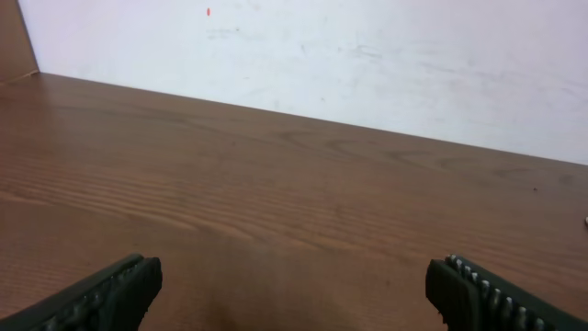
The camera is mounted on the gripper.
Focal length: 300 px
Of the spot at [332, 62] and the spot at [544, 303], which lies nearer to the camera? Format: JSON
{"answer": "spot at [544, 303]"}
Give me the direct distance from the spot at [434, 24] to the spot at [544, 303]. In metres, please. Format: JSON
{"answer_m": 0.554}
How far does the camera sit from the spot at [525, 302] in metres? Format: JSON
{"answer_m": 0.065}
